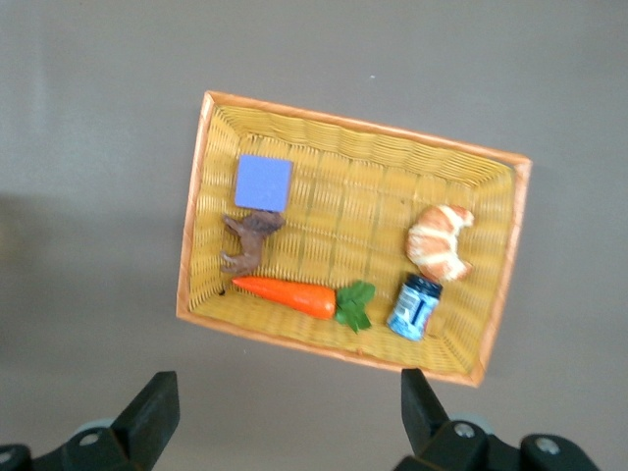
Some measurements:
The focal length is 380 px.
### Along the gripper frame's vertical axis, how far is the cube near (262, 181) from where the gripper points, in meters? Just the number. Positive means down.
-0.092

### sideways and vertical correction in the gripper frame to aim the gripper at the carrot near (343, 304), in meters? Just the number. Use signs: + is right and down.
(+0.050, +0.067)

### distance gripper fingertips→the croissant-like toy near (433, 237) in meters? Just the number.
0.343

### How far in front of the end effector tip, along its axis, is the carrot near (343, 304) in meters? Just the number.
0.327

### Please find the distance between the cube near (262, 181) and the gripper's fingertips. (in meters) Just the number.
0.315

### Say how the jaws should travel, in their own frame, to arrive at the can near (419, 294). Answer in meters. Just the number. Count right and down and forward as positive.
(+0.143, +0.048, +0.306)

